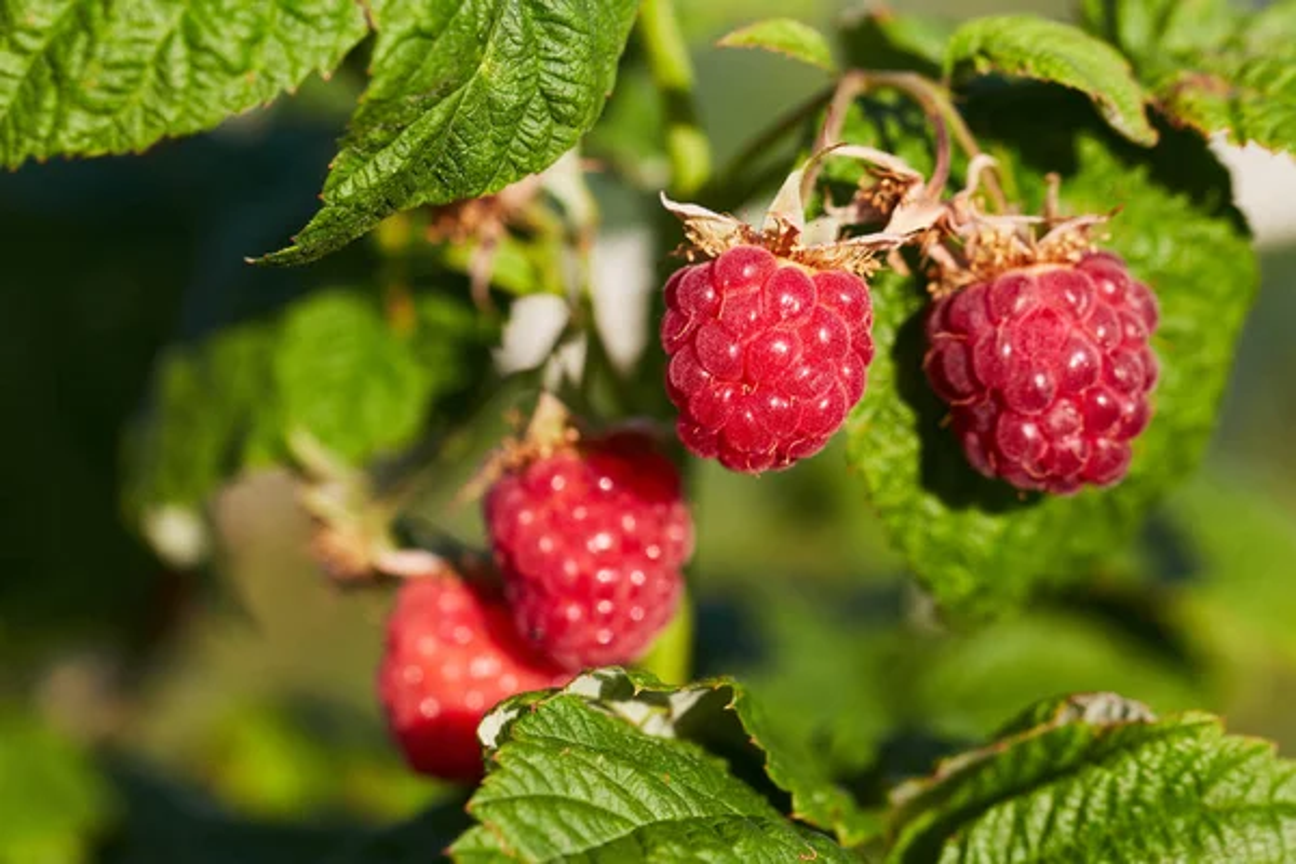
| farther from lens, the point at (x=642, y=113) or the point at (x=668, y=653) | the point at (x=642, y=113) |
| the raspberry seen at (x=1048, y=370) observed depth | 7.4 inches |
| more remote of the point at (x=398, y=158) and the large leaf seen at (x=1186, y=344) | the large leaf seen at (x=1186, y=344) |
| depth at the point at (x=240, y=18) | 7.2 inches |
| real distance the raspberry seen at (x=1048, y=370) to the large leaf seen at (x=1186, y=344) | 1.0 inches |
